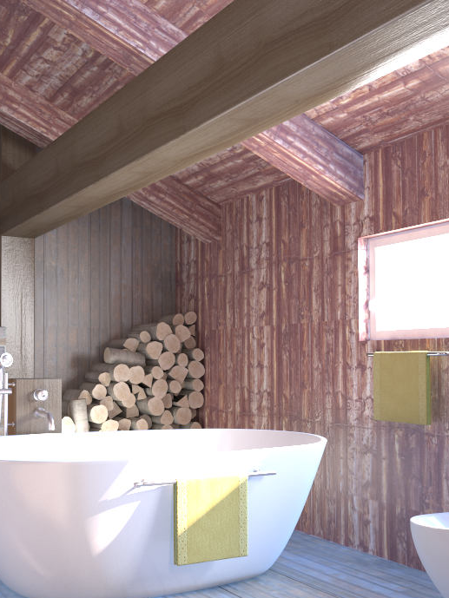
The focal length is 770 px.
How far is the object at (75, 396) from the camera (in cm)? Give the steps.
Opposite edges: (63, 394), (92, 399)
Actual span: about 21.9 cm
Span in the image = sqrt((92 - 63)^2 + (399 - 394)^2) = 29 px
Distance = focal length * actual span / span in the image = 770 * 21.9 / 29 = 581.5 cm
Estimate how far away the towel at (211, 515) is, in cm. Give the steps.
Opposite edges: (211, 477), (211, 561)
Actual span: about 35.8 cm
Span in the image = 561 - 477 = 84 px
Distance = focal length * actual span / span in the image = 770 * 35.8 / 84 = 328.2 cm
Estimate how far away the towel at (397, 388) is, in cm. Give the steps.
Opposite edges: (402, 351), (402, 422)
Actual span: about 36.3 cm
Span in the image = 422 - 351 = 71 px
Distance = focal length * actual span / span in the image = 770 * 36.3 / 71 = 393.7 cm
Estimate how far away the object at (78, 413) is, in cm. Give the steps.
Opposite edges: (76, 399), (80, 432)
Actual span: about 23.6 cm
Span in the image = sqrt((80 - 76)^2 + (432 - 399)^2) = 33 px
Distance = focal length * actual span / span in the image = 770 * 23.6 / 33 = 550.7 cm
